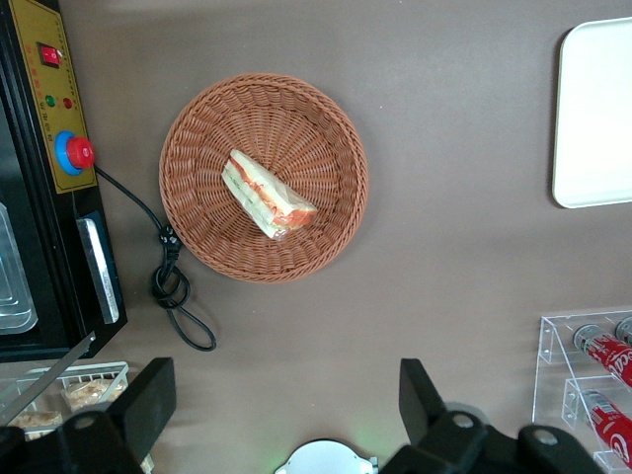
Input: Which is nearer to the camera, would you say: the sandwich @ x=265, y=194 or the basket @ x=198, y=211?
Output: That would be the sandwich.
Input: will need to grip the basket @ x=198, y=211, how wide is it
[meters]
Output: Something like 0.292 meters.
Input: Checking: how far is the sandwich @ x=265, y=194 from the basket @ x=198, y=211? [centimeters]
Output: Roughly 14.4 centimeters.
